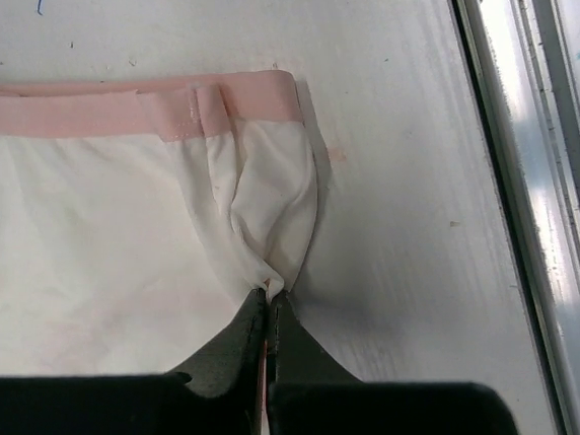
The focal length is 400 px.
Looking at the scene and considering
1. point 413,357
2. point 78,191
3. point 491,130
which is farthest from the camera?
point 78,191

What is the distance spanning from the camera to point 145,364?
6.92 inches

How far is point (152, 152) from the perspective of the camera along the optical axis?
15.3 centimetres

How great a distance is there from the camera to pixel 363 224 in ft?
0.46

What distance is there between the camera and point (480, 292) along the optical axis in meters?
0.13

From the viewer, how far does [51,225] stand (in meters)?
0.17

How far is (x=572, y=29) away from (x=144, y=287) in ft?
0.56

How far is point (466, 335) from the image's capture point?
13.8 cm

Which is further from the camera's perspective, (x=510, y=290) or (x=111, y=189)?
(x=111, y=189)

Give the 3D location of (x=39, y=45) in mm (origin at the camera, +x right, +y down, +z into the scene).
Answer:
(-101, -69, 160)

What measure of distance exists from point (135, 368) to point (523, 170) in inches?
6.90

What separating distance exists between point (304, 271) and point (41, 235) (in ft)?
0.39

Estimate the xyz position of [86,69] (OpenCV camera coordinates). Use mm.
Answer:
(-80, -58, 157)

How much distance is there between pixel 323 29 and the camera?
0.13 meters

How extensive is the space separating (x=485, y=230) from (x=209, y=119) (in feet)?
0.33

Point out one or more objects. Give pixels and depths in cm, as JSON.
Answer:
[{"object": "small pink-and-white cloth underwear", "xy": [117, 247], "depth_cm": 16.6}]

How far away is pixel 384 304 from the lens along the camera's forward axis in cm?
14.4
